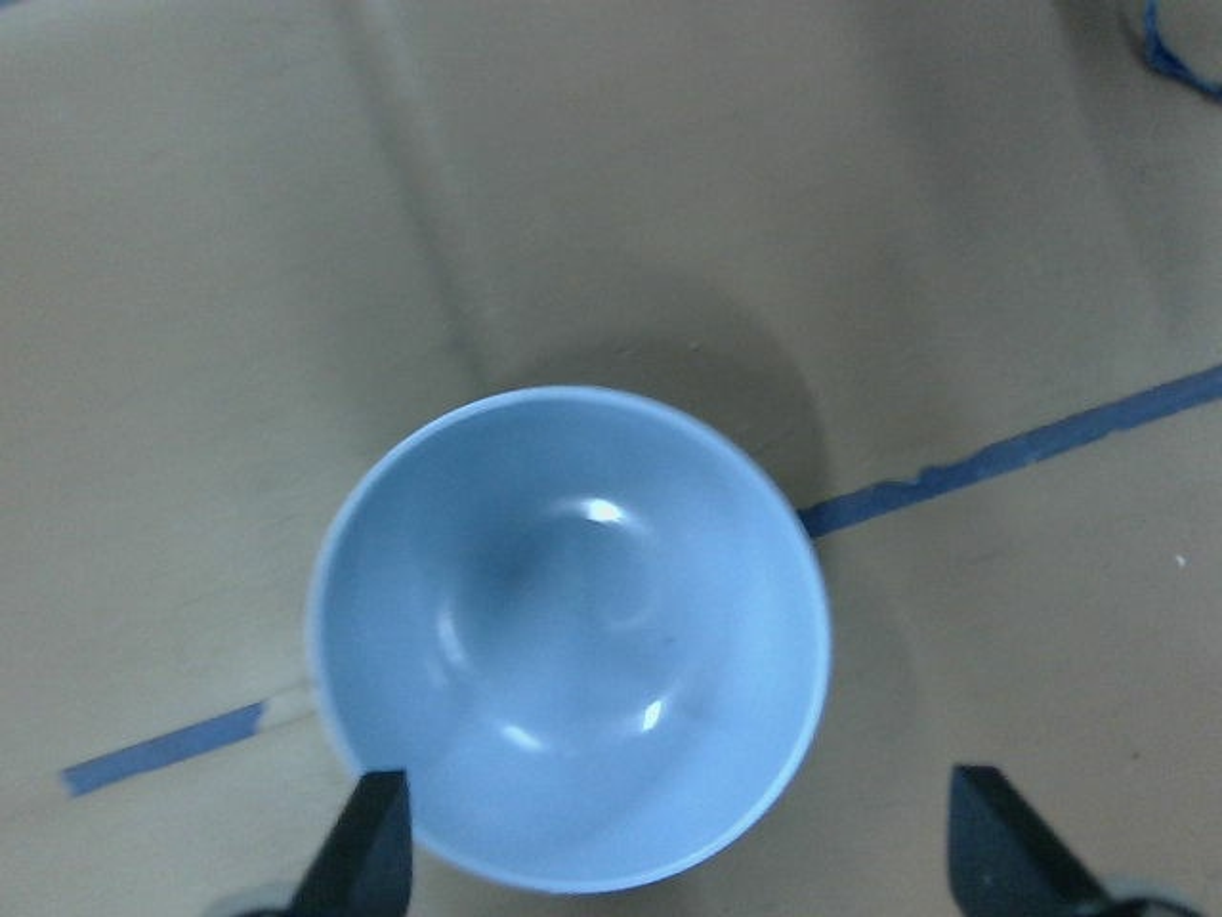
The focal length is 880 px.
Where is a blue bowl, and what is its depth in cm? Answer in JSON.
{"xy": [566, 625], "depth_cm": 27.7}
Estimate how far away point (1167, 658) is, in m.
0.284
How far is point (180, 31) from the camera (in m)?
0.269
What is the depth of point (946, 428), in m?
0.278
